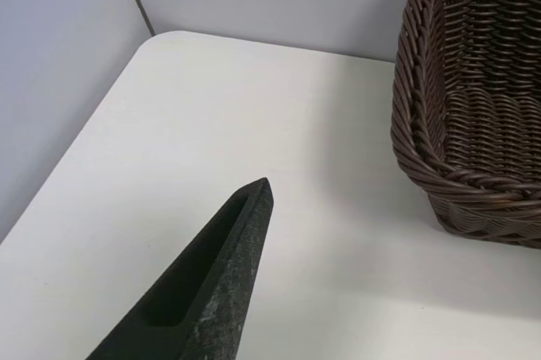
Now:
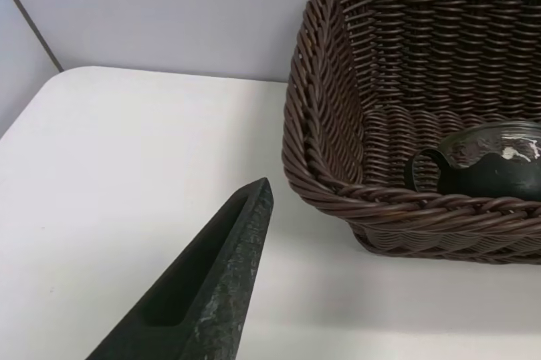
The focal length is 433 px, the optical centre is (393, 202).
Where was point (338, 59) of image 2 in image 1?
[434, 38]
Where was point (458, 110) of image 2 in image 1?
[539, 97]
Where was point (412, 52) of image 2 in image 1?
[502, 35]
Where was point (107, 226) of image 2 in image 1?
[201, 185]
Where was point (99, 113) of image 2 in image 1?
[192, 75]
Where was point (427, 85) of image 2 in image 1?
[512, 69]
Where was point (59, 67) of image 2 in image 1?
[152, 30]
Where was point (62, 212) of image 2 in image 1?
[161, 168]
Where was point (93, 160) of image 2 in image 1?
[188, 121]
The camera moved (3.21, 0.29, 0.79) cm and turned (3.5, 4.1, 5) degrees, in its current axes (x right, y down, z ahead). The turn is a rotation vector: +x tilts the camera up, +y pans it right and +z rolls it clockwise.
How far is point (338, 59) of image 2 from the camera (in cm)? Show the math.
In image 1: (434, 38)
Lens distortion: small
With the camera's turn undone = (434, 38) rotated by (-3.5, -4.1, -5) degrees = (389, 66)
Disparity in x = 389 - 338 = 51 px
Pixels from centre = 389 - 393 = -4 px
Depth = (focal length · move right - pixels from centre · move ahead) / disparity = (433 · 3.21 - (-4) · 0.79) / 51 = (1389.93 - (-3.16)) / 51 = 1393.09 / 51 = 27.3 cm
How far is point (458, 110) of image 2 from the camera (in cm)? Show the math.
In image 1: (539, 97)
Lens distortion: small
With the camera's turn undone = (539, 97) rotated by (-3.5, -4.1, -5) degrees = (495, 116)
Disparity in x = 495 - 458 = 37 px
Pixels from centre = 495 - 393 = 102 px
Depth = (focal length · move right - pixels from centre · move ahead) / disparity = (433 · 3.21 - 102 · 0.79) / 37 = (1389.93 - 80.58) / 37 = 1309.35 / 37 = 35.4 cm
